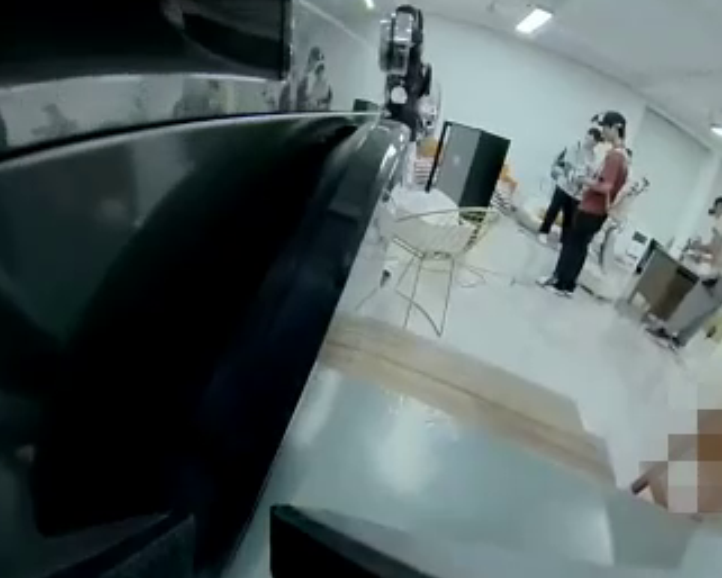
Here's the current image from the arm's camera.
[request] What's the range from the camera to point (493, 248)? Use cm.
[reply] About 365.1 cm.
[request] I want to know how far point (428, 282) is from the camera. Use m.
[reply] It's 2.526 m away.
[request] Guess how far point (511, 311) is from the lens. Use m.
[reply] Depth: 2.548 m.
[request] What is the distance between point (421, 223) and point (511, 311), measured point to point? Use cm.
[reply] Best guess: 133.6 cm.
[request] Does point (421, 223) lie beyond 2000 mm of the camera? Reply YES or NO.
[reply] NO
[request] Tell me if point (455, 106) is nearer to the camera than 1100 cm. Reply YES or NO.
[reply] YES
